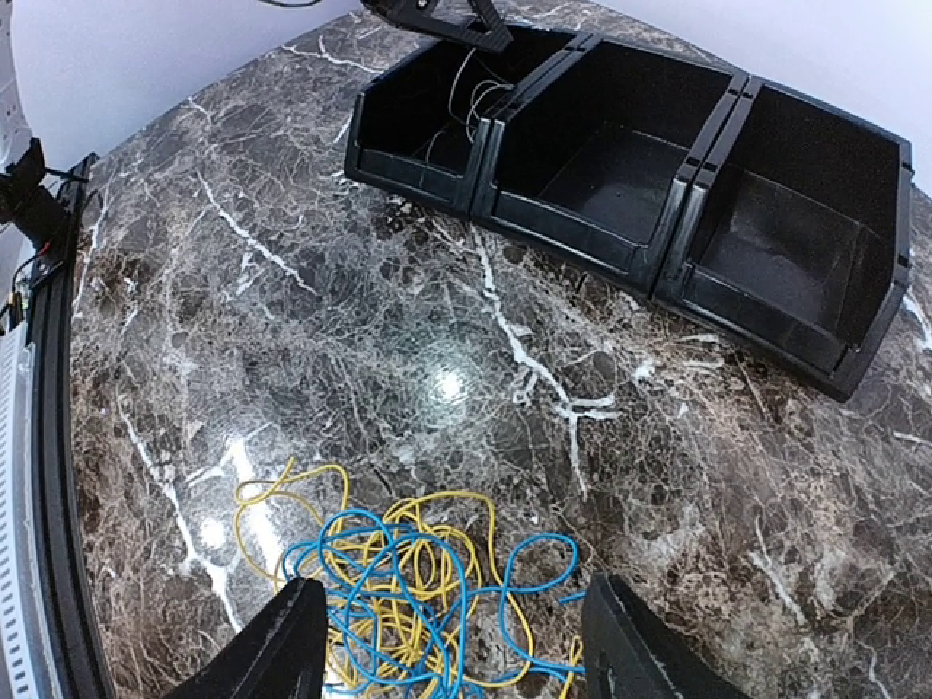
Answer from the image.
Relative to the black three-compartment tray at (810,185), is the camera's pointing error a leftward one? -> yes
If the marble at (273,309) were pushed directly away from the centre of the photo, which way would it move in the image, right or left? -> left
